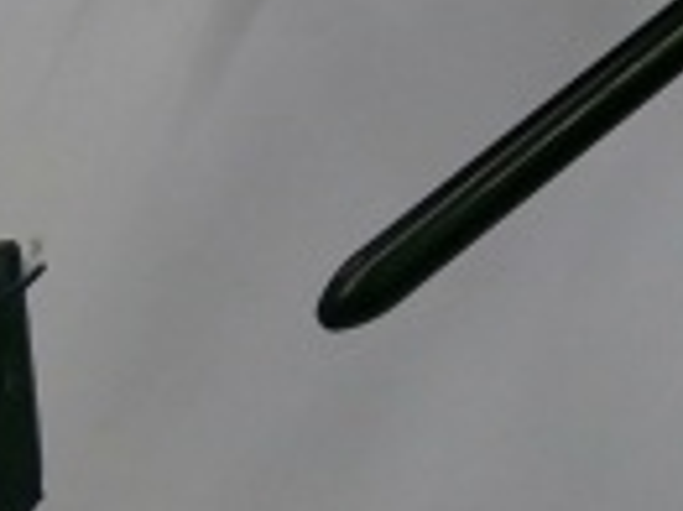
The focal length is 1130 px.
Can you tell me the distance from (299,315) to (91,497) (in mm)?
66

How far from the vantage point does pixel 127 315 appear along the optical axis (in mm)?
289

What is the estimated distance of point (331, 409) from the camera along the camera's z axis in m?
0.253

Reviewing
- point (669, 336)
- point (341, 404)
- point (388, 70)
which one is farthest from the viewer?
point (388, 70)

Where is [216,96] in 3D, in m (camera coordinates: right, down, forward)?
(-0.034, -0.044, 0.309)

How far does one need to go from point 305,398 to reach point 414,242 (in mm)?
141

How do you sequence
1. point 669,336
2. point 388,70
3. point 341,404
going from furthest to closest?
point 388,70, point 341,404, point 669,336

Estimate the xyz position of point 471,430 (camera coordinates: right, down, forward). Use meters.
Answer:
(0.027, 0.036, 0.237)

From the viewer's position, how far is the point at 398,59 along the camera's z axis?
0.287m

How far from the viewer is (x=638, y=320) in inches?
9.11

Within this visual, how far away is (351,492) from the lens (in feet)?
0.795

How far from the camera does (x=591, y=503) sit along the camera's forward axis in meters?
0.219

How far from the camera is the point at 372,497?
0.240 meters

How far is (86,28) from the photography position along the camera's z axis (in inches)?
13.52

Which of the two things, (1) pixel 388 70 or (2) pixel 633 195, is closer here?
(2) pixel 633 195

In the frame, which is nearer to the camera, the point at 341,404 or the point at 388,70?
the point at 341,404

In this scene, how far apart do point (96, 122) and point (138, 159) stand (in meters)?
0.023

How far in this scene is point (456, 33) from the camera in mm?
283

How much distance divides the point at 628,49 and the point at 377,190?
0.480 feet

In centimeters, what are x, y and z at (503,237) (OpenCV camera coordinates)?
(3.6, -0.4, 25.3)

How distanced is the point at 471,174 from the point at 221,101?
0.190 metres

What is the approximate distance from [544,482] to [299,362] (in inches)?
2.57
